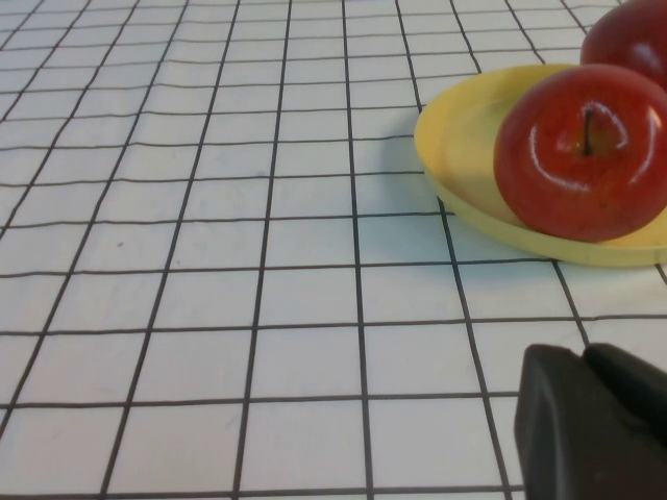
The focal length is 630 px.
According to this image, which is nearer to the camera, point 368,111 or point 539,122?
point 539,122

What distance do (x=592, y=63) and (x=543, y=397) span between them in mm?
299

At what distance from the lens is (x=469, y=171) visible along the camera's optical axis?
35.8 centimetres

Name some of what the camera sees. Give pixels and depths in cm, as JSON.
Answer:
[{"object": "yellow plate", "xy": [464, 125], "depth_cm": 39.4}]

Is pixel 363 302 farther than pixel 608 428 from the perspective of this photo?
Yes

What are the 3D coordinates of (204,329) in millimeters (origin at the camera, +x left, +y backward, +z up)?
(56, -281, -32)

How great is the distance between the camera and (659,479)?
2.89 inches

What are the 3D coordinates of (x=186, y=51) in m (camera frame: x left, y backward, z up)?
(0.112, -0.497, 0.163)

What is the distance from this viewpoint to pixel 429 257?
0.307 metres

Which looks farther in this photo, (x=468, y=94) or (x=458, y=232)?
(x=468, y=94)

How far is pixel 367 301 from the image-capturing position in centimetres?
28.8

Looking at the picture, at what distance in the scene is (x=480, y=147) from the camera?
1.233ft

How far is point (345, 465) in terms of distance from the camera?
0.229 meters

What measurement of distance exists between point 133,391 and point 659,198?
0.757ft

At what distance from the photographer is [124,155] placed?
0.390 metres

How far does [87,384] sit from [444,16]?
41.2cm

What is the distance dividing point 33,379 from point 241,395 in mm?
89

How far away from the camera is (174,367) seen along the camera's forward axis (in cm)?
26.7
